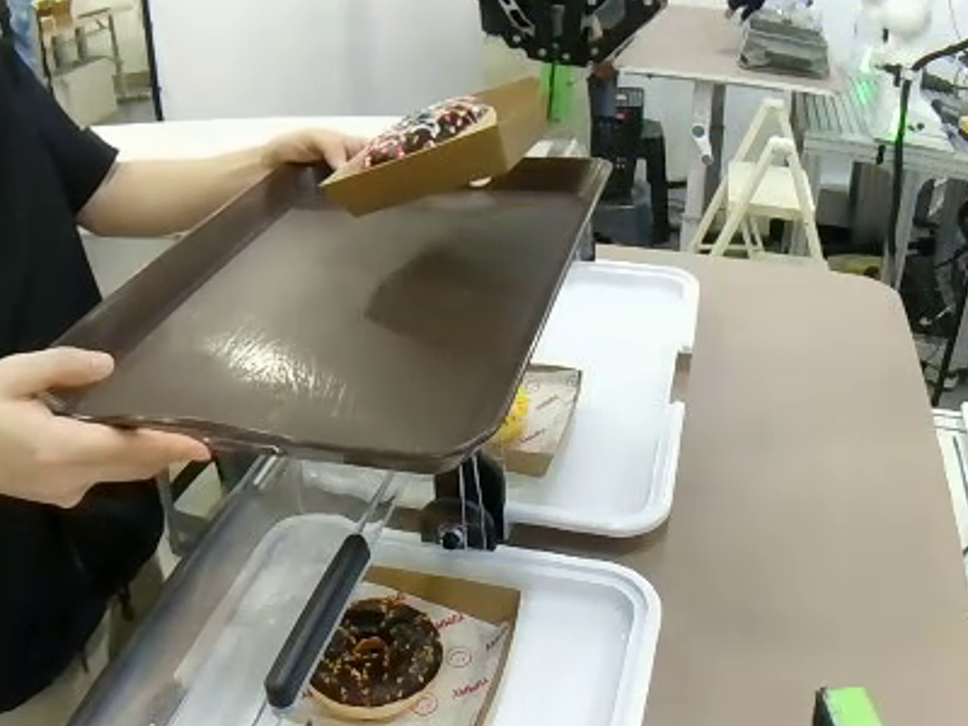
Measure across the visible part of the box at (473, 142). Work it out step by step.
True span ≈ 14.4 cm
Edge pixels: (349, 210), (543, 105)
Span in the image = √((543 − 349)² + (210 − 105)²) = 221 px
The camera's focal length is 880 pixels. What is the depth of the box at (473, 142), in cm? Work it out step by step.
Depth = focal length × true span ÷ span in the image = 880 × 14.4 ÷ 221 = 57.3 cm
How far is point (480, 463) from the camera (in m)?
0.648
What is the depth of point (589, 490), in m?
0.711
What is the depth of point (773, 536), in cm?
67.9
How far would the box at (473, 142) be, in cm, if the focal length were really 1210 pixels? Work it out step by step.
Depth = focal length × true span ÷ span in the image = 1210 × 14.4 ÷ 221 = 78.8 cm
